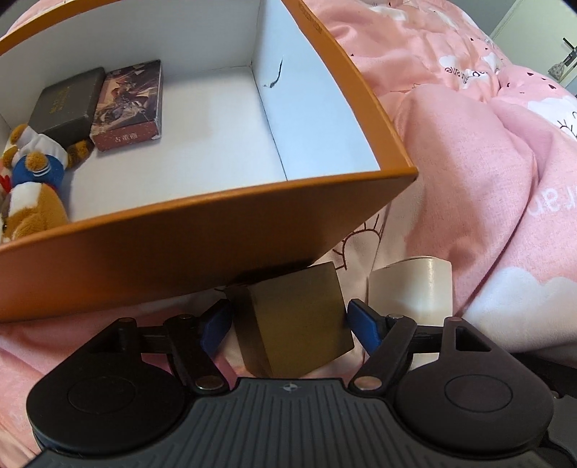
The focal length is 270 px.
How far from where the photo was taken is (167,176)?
7.08 inches

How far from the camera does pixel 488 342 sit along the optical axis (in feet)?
0.21

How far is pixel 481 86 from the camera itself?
351mm

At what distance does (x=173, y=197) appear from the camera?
17.6 centimetres

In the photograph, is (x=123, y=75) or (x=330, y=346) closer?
(x=330, y=346)

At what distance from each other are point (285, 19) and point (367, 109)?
125mm

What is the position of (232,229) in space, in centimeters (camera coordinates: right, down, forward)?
(-1.8, -0.4, 8.2)

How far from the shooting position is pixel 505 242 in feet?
0.45

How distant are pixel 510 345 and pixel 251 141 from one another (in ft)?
0.77

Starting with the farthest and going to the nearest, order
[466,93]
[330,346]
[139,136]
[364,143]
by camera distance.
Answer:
[466,93]
[139,136]
[330,346]
[364,143]

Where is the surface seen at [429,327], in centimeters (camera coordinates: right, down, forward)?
(5.4, 3.3, 9.1)

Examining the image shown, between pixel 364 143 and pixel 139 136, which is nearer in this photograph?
pixel 364 143

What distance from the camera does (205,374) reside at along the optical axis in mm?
64

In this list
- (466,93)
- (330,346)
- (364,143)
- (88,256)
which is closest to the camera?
(88,256)

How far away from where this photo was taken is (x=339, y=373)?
0.17 meters

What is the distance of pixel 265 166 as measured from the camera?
0.20m

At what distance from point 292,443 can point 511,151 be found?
22.3cm

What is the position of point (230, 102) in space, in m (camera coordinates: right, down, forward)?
(-0.053, -0.123, 0.213)

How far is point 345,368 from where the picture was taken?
168 millimetres

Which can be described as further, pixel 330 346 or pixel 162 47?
pixel 162 47

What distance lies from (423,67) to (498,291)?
1.192 feet

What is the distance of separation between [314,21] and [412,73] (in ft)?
0.87

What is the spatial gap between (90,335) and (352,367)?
7.06 inches
